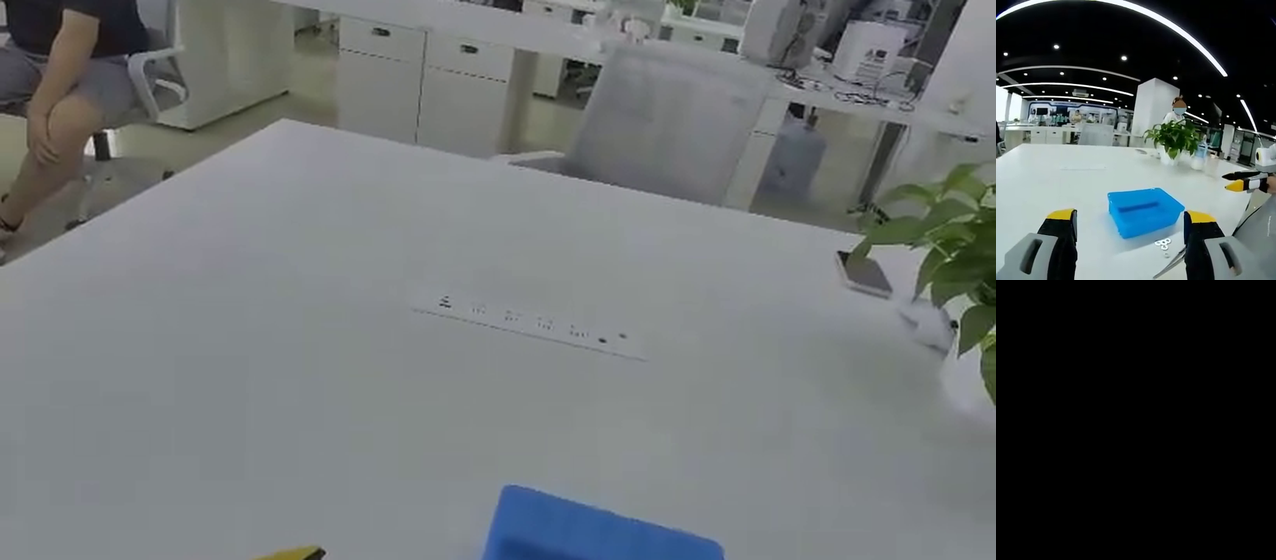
Quick check: how far is the washers at (1164,245) from the blue container at (1143,210)?
(1) 25.8 centimetres
(2) 13.1 centimetres
Answer: 2
Quick one: depth of the blue container at (1143,210)?
(1) 30.8 centimetres
(2) 49.1 centimetres
Answer: 1
Tell me if the washers at (1164,245) is beyond 12 centimetres from the camera.
(1) Yes
(2) No
Answer: 1
point (1214,199) further than 100 centimetres from cam
(1) Yes
(2) No
Answer: 2
In three-dimensional space, how far apart are point (1085,172) and point (1200,215)?
(1) 51.1 centimetres
(2) 35.1 centimetres
Answer: 1
What's the additional depth of point (1098,109) compared with point (1216,207)?
(1) 225.9 centimetres
(2) 475.9 centimetres
(3) 2111.5 centimetres
(4) 1002.4 centimetres
Answer: 2
What depth does the camera see point (1065,58) at?
(1) 227.8 centimetres
(2) 141.8 centimetres
Answer: 1
How long would a straight line from point (1214,199) to point (1065,58) be?
(1) 721.8 centimetres
(2) 373.3 centimetres
Answer: 2
